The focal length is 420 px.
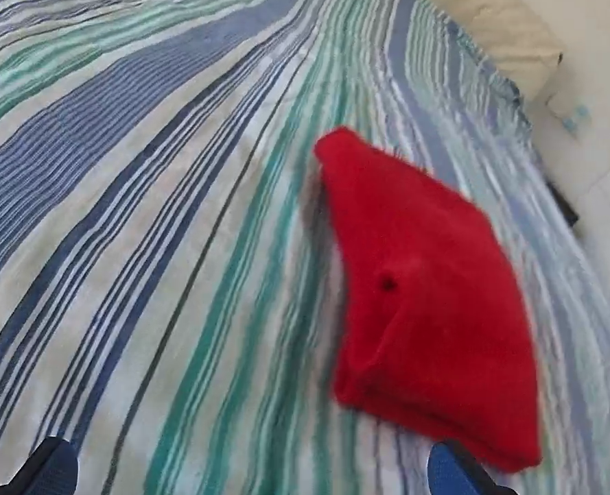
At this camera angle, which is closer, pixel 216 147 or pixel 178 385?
pixel 178 385

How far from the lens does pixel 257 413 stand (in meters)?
0.162

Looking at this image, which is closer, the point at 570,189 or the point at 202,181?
the point at 202,181

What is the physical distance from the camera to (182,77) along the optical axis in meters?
0.313

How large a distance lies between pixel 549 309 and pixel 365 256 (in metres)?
0.356

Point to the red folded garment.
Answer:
(428, 304)

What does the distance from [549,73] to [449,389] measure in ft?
5.655

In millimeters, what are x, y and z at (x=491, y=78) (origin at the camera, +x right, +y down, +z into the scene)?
(693, -640, 1369)

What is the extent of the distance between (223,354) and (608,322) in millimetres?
771

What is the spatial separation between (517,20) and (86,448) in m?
1.798

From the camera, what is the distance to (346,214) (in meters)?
0.258

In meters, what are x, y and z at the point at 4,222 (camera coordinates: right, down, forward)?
(-0.126, -0.016, 0.147)

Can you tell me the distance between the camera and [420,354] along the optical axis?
211 millimetres

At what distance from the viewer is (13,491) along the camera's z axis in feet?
0.194

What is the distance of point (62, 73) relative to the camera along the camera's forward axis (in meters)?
0.234

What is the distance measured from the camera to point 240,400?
6.33 inches

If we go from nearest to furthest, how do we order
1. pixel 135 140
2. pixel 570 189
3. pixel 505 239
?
pixel 135 140, pixel 505 239, pixel 570 189

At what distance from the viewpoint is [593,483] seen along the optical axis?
305mm
